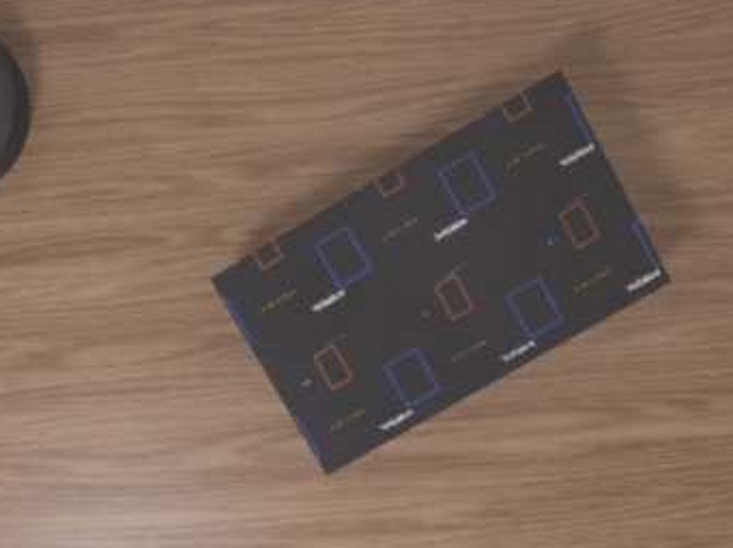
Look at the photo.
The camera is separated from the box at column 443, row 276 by thirty-one centimetres.
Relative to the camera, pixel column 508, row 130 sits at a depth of thirty-one centimetres.
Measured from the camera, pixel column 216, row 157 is thirty-four centimetres away.
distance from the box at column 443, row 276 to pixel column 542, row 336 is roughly five centimetres
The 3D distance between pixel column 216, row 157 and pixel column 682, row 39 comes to twenty-four centimetres.
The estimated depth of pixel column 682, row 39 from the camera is thirty-six centimetres.
